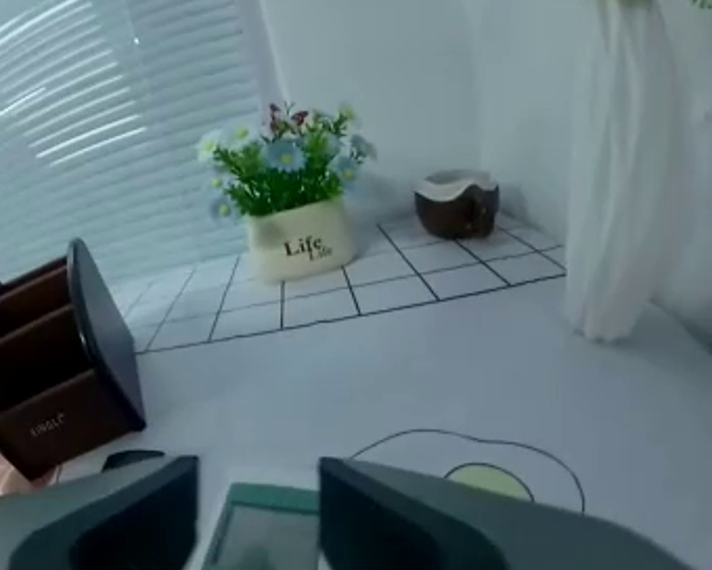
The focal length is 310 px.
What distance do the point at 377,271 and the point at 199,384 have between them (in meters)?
0.212

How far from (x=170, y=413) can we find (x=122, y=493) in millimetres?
160

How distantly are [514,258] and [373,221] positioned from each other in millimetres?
206

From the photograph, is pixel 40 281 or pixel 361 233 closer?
pixel 40 281

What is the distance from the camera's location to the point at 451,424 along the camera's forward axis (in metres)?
0.174

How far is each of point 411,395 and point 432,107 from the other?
0.398 metres

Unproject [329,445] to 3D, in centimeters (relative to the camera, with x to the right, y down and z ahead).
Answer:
(-1.1, 8.9, 16.6)

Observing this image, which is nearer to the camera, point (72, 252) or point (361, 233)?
point (72, 252)

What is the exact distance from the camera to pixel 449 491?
0.239 ft

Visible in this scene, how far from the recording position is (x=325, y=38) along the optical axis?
1.188 feet

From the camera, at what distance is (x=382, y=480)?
8.0cm

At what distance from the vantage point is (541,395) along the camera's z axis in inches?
7.27

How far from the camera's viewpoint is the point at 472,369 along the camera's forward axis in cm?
21.0

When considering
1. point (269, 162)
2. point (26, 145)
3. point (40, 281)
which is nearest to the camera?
point (40, 281)

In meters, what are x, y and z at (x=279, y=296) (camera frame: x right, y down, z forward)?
(-0.077, 0.012, 0.321)

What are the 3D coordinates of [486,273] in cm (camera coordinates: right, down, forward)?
(12.6, -1.2, 31.6)

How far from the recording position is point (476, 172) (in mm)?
390

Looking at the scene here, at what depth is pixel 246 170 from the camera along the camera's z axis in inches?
10.90

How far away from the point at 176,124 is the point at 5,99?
0.308 metres

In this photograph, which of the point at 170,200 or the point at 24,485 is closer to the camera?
the point at 24,485

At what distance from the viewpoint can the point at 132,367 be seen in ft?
0.705

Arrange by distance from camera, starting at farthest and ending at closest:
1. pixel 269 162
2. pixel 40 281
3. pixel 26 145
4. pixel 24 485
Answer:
pixel 26 145, pixel 269 162, pixel 40 281, pixel 24 485

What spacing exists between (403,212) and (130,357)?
406 mm
